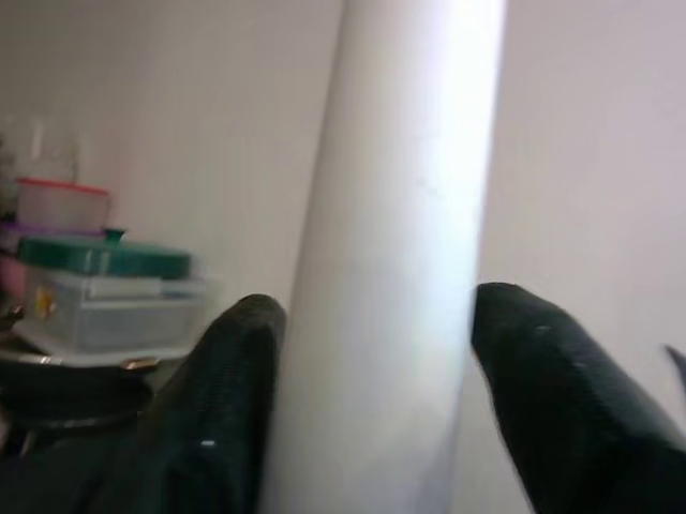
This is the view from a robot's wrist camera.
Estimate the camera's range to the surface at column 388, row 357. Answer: Approximately 6.8 centimeters
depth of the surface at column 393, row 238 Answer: Approximately 7.1 centimeters
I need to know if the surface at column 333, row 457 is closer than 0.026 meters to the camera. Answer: Nope
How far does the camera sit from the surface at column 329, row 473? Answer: Approximately 6.4 centimeters
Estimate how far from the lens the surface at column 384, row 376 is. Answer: Approximately 6.7 centimeters
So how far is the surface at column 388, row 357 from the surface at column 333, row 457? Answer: Approximately 1.7 centimeters
